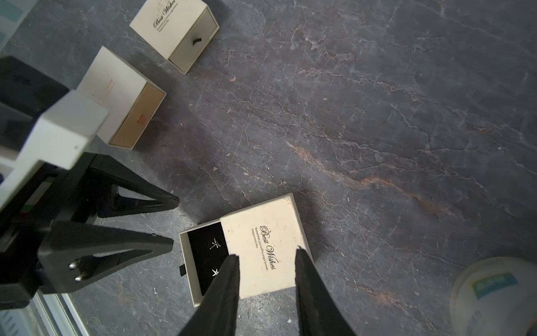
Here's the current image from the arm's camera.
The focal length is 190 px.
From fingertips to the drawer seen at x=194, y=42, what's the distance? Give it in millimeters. about 260 millimeters
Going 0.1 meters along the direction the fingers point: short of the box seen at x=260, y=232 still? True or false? false
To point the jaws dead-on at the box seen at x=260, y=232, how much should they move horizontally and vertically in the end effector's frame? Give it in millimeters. 6 millimeters left, 57 millimeters down
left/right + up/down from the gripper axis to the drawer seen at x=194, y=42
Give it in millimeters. 92 millimeters left, 109 millimeters up
